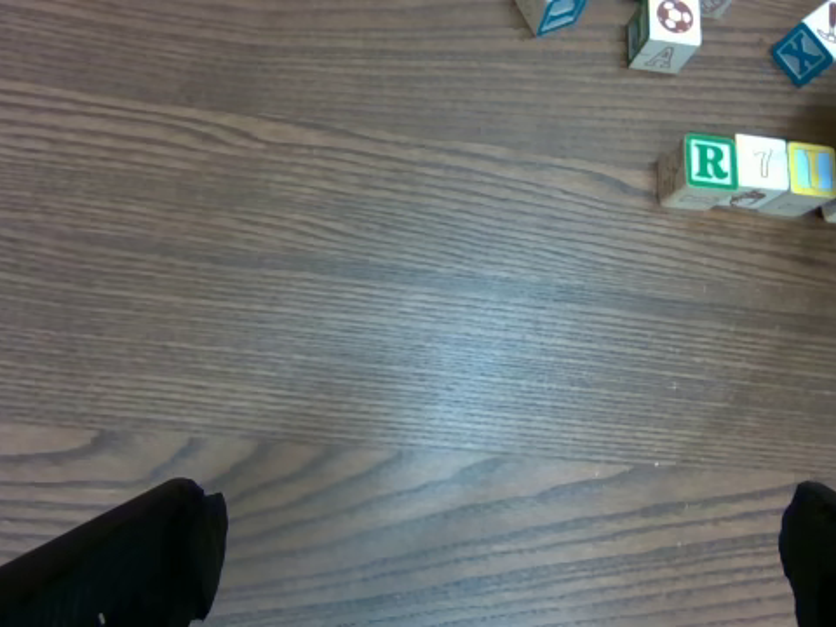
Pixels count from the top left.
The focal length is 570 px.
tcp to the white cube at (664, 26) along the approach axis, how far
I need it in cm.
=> 27.3cm more.
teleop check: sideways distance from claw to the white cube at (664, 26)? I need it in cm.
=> Best guess: 9.9cm right.
